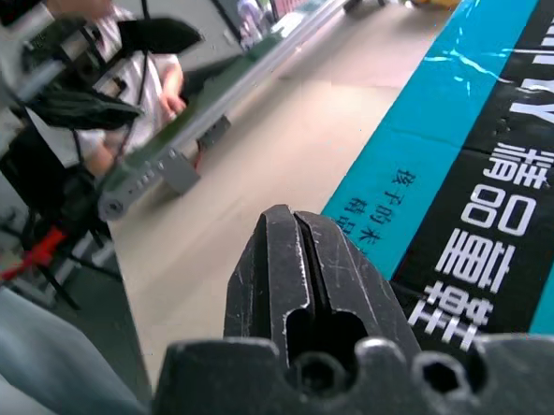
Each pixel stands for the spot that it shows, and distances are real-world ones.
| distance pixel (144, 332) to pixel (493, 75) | 35.1 centimetres |
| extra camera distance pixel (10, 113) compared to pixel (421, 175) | 14.0 centimetres |
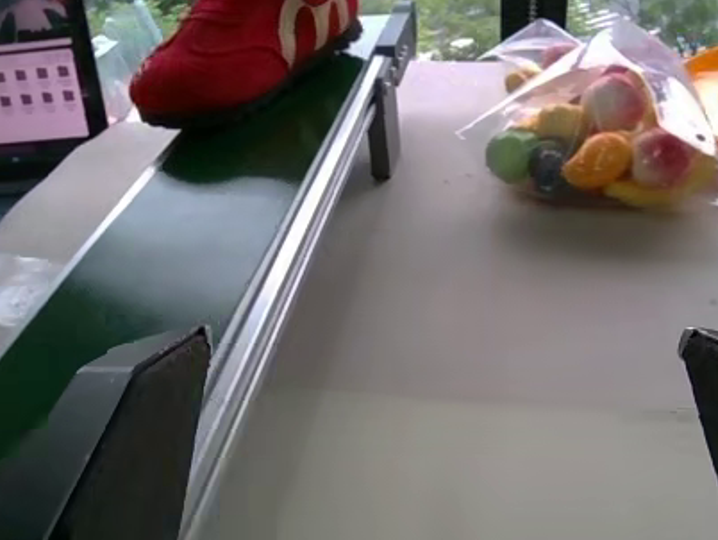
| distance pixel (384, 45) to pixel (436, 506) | 28.8 centimetres |
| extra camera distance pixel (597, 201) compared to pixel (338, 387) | 9.5 centimetres |
